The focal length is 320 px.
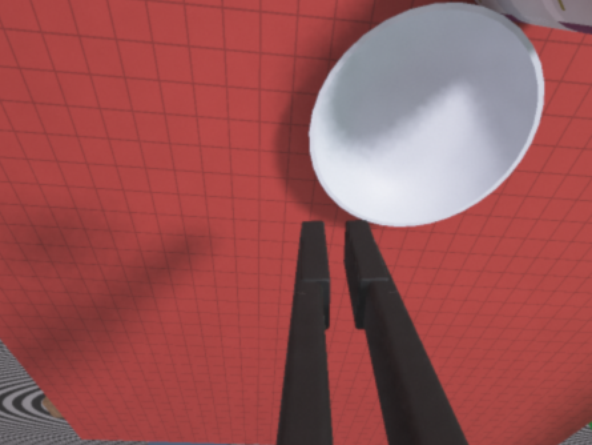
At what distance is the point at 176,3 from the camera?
175mm

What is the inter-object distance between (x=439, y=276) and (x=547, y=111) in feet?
0.526

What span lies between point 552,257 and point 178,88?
0.341 metres

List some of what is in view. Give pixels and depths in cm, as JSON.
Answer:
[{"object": "bowl", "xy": [426, 113], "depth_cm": 20.5}]

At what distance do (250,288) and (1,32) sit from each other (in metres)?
0.251

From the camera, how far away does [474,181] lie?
21.6 cm

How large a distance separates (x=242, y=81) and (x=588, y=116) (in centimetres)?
23.1

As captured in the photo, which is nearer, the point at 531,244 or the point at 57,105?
the point at 57,105

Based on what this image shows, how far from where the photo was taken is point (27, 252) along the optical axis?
29.0 cm

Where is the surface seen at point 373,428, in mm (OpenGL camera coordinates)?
(124, -328, -511)

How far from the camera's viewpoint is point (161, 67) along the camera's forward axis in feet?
0.639

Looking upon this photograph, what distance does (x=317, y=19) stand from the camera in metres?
0.178

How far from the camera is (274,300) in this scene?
0.326m

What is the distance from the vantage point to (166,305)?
333 millimetres

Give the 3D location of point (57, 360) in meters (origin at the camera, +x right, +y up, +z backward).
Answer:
(-0.290, -0.168, -0.398)

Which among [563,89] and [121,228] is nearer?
[563,89]

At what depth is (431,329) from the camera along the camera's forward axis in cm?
35.2

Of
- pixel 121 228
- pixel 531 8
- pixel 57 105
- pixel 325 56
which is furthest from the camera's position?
pixel 121 228
